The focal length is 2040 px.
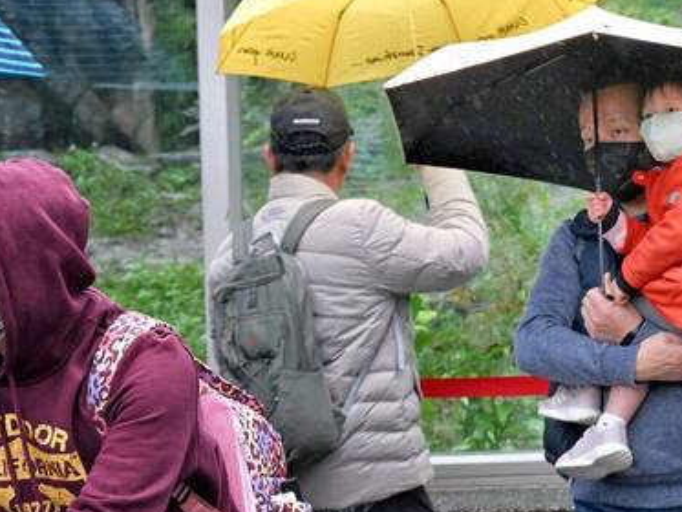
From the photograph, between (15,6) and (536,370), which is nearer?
(536,370)

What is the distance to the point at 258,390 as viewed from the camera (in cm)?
542

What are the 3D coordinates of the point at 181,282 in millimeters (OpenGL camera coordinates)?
(-529, -89, -6857)

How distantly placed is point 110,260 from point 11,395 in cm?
349

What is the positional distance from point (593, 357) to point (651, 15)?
2336 mm

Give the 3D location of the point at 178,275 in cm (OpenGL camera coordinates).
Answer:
(-54, -6, -686)

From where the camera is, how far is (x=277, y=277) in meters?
5.44

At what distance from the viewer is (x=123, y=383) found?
3.41 metres

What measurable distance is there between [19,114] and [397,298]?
1.98 meters

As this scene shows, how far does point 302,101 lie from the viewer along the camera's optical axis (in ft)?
18.5

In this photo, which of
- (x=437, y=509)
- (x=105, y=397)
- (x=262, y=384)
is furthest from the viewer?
(x=437, y=509)

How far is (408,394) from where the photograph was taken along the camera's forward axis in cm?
560

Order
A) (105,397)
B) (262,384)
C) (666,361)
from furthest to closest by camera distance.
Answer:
(262,384), (666,361), (105,397)

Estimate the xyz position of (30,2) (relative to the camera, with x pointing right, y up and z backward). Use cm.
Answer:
(-103, 84, -692)

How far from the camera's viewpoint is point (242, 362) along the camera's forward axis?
5.47 metres

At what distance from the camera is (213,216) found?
6.64m

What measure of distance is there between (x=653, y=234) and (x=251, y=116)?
2.49 m

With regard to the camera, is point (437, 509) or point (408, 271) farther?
point (437, 509)

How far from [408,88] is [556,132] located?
0.42 m

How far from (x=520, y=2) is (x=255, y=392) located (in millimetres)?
1438

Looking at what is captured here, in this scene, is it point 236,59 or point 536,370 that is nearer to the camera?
point 536,370

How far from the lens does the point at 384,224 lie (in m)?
5.47

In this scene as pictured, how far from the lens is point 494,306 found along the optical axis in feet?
22.2
